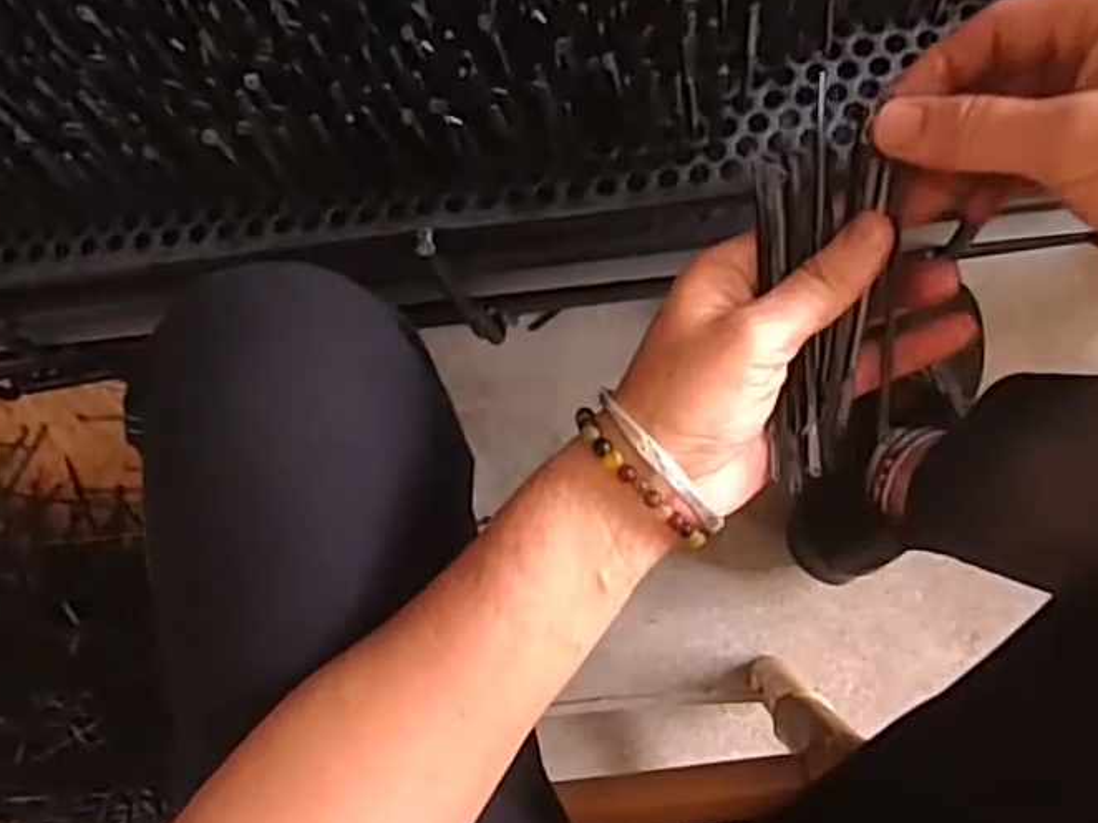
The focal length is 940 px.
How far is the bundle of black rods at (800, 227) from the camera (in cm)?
31.6
